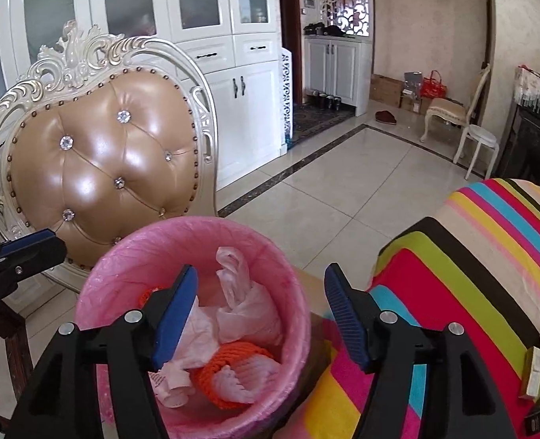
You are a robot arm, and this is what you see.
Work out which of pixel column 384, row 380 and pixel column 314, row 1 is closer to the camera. pixel column 384, row 380
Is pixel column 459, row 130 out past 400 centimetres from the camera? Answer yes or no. No.
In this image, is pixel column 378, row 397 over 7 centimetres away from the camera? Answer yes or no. No.
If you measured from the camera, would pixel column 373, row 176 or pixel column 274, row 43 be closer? pixel column 274, row 43
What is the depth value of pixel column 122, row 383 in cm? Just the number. 4
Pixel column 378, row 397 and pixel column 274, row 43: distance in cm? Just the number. 178
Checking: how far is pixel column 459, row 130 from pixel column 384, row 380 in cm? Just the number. 378
